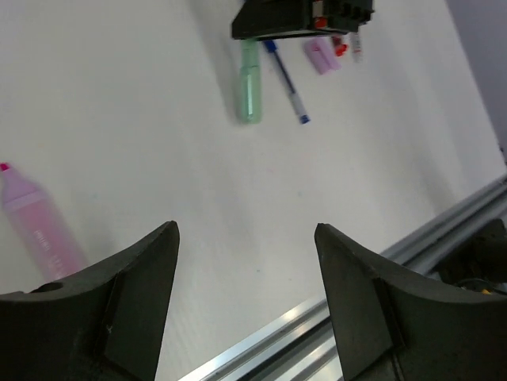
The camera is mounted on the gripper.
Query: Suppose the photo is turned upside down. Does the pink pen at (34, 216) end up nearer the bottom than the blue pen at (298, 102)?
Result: No
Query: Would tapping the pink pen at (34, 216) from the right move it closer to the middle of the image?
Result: No
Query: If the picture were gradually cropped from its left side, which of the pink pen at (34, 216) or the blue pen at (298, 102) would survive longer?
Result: The blue pen
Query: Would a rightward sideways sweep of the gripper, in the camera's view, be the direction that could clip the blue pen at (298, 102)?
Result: Yes
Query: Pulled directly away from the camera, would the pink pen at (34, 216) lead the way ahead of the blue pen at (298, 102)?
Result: No
